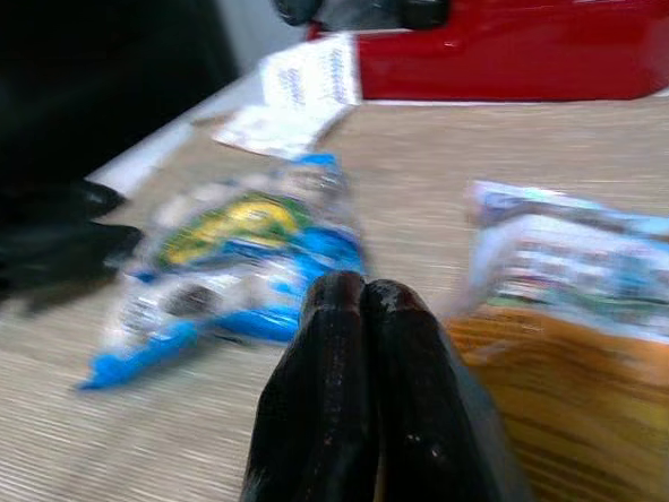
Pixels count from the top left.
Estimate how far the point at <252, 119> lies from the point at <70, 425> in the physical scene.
roughly 9.2 inches

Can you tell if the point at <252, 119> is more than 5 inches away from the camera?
yes

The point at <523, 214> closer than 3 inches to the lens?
no

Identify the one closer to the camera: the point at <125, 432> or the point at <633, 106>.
the point at <125, 432>

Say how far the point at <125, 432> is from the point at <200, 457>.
roughly 1.2 inches

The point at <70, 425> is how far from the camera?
roughly 5.7 inches

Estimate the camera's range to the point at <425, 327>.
roughly 2.9 inches

